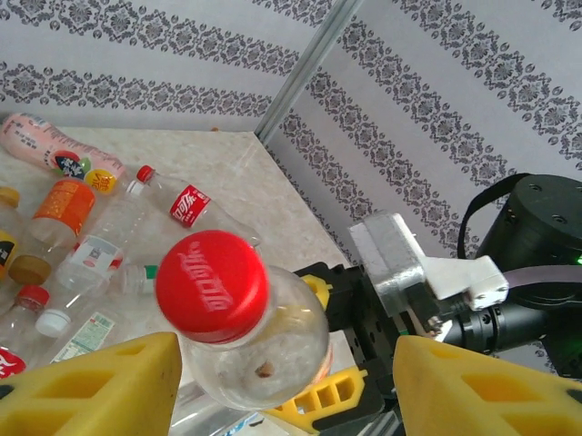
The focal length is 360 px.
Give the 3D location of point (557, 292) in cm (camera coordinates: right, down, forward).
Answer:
(15.7, 4.1, 20.3)

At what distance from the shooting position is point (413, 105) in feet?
2.463

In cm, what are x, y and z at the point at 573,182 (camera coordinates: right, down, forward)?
(16.8, -2.3, 20.6)

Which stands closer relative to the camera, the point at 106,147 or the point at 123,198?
the point at 123,198

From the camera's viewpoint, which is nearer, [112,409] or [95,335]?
[112,409]

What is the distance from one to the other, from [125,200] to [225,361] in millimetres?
468

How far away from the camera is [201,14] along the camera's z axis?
2.082 feet

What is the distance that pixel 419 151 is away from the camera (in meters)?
0.759

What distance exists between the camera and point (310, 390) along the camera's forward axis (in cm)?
19.1

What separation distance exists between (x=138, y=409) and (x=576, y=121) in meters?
0.751

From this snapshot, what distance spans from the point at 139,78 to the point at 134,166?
16.7 cm

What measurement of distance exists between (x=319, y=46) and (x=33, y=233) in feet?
2.353

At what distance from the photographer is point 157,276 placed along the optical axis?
94mm

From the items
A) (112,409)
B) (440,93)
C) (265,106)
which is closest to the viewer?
(112,409)

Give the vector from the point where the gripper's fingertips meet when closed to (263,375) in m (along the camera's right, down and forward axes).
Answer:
(-0.009, 0.026, 0.044)

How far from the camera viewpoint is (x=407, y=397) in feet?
0.282

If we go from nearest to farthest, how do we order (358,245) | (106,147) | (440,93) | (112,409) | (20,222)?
(112,409), (358,245), (20,222), (106,147), (440,93)

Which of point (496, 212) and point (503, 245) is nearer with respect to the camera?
point (503, 245)

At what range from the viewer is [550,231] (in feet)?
0.585

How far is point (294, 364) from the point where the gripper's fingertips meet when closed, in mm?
53

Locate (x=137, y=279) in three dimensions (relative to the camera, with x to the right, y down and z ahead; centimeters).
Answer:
(-20.0, 7.9, 48.5)

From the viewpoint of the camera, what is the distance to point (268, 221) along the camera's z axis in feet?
2.542

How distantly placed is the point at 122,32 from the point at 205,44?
16.3 centimetres

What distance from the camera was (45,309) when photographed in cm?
40.5

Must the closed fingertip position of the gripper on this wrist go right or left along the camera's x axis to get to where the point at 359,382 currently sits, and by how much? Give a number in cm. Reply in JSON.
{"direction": "right", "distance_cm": 3.9}

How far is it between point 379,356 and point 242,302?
158 millimetres

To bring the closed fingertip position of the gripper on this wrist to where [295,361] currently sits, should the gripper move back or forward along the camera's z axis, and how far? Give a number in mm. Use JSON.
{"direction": "forward", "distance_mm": 48}
